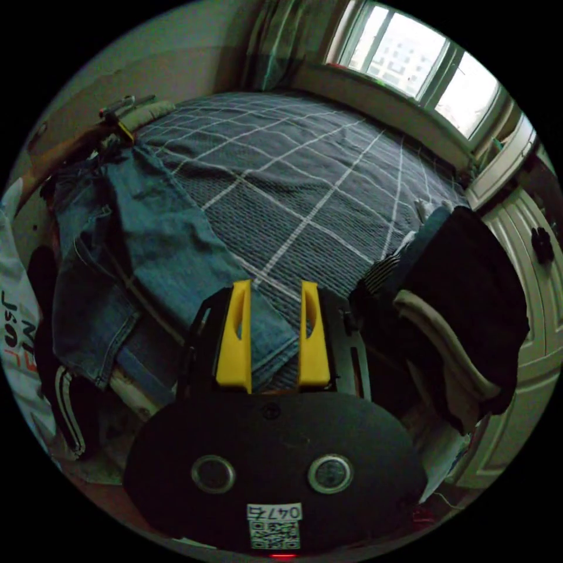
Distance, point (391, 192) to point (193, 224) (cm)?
~65.2cm
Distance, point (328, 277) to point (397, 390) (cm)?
~28.0cm
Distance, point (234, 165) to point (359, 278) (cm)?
~44.6cm
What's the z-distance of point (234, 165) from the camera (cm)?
~38.2cm
